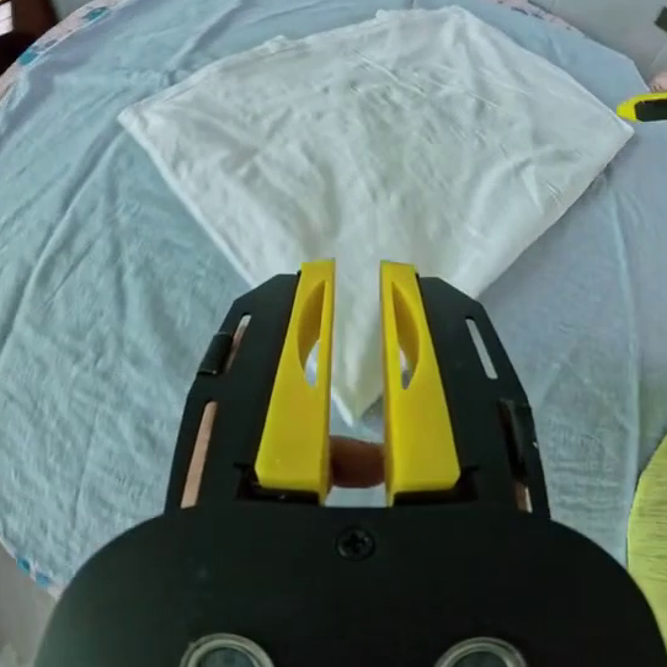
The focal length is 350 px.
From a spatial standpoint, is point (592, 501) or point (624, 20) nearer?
point (592, 501)

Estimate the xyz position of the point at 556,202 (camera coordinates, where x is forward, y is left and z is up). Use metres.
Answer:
(0.374, -0.293, 0.163)

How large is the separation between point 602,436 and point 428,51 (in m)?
0.668

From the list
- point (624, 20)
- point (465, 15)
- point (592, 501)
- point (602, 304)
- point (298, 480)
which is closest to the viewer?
point (298, 480)

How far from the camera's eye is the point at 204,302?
12.99 inches

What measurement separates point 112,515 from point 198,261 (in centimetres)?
26.3

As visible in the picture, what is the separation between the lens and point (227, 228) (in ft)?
1.127

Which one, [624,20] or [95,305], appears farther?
[624,20]

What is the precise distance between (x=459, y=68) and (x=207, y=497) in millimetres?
684

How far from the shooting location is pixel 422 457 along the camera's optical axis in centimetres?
6.9

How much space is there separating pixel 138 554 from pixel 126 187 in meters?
0.437

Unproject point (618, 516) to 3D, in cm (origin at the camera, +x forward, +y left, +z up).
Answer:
(28.2, -30.7, -22.1)

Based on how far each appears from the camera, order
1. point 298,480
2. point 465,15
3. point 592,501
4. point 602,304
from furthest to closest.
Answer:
point 465,15 > point 602,304 > point 592,501 > point 298,480

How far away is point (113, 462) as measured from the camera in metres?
0.280

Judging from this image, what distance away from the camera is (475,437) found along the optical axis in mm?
71

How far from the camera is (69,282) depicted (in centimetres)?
32.4

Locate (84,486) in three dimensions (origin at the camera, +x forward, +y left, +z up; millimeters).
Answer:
(269, 234, -153)

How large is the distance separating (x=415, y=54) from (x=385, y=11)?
0.186 meters

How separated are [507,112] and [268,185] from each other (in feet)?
1.335

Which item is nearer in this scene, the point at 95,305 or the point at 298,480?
the point at 298,480

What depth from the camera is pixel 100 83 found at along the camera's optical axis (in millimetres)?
421

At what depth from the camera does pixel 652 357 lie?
1.107 feet

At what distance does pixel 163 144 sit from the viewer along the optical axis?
14.44 inches
